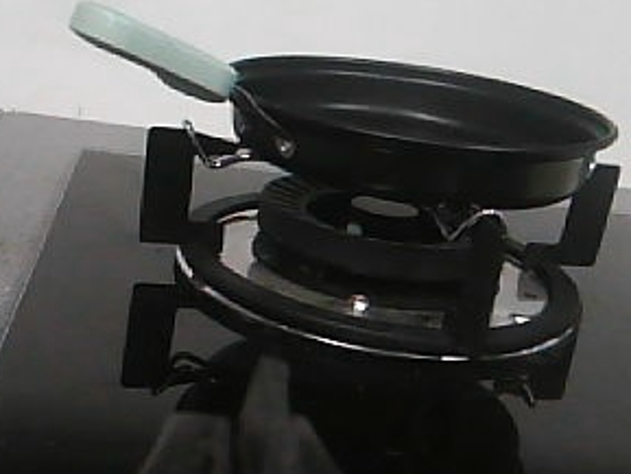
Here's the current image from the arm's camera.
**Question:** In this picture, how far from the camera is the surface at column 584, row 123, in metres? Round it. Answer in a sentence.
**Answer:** From the lens, the surface at column 584, row 123 is about 0.46 m away.

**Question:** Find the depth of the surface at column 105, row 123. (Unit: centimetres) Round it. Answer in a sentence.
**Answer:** In camera coordinates, the surface at column 105, row 123 has a depth of 72 cm.

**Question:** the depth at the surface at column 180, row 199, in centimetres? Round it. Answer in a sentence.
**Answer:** The surface at column 180, row 199 sits 44 cm from the camera.

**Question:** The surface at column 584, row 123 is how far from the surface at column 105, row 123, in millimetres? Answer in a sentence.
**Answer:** The estimated distance from the surface at column 584, row 123 to the surface at column 105, row 123 is 364 mm.

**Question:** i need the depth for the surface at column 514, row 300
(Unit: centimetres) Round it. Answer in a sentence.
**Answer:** The surface at column 514, row 300 lies at roughly 47 cm from the camera.

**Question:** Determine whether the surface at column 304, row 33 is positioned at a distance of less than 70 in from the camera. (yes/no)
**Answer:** yes

